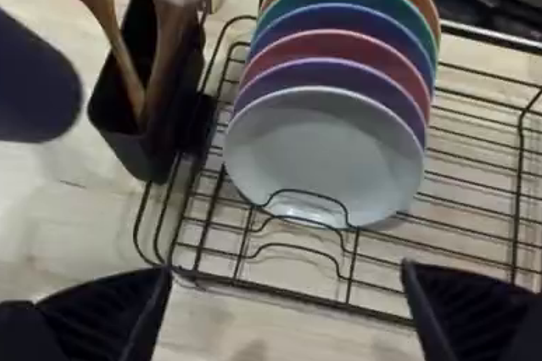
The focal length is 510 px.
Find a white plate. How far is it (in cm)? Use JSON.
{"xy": [318, 140], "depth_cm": 44.7}
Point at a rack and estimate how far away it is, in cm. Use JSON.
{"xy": [507, 220], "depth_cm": 54.9}
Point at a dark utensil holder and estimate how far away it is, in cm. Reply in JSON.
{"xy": [143, 146], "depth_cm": 41.5}
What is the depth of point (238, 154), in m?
0.465
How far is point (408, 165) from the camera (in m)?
0.443
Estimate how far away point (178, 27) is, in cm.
41.0
